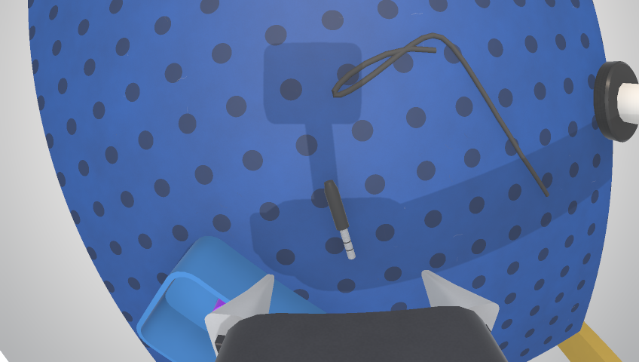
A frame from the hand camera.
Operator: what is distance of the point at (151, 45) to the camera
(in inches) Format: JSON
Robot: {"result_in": 7.7}
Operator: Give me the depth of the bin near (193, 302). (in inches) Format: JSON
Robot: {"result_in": 10.1}
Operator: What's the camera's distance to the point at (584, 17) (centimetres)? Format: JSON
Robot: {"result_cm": 18.2}
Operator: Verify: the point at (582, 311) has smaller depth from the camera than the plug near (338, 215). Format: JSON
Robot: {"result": false}
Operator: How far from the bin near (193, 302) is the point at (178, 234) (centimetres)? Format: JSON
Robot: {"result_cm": 7.5}
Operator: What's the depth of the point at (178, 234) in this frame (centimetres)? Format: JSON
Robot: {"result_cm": 23.9}
